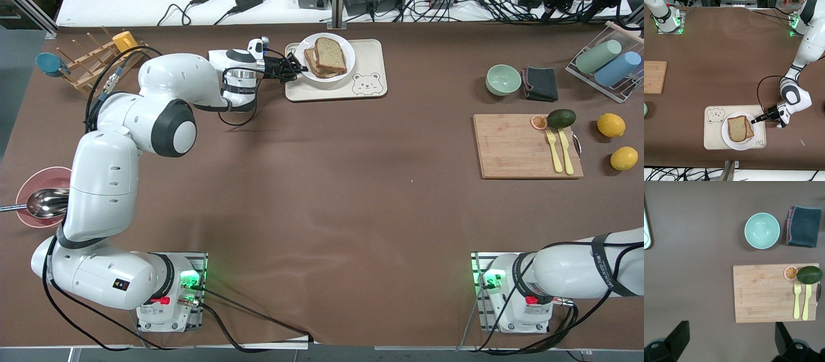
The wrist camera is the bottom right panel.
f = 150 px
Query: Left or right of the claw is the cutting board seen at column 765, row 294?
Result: right
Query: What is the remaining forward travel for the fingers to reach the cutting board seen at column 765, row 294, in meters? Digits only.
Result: 0.409
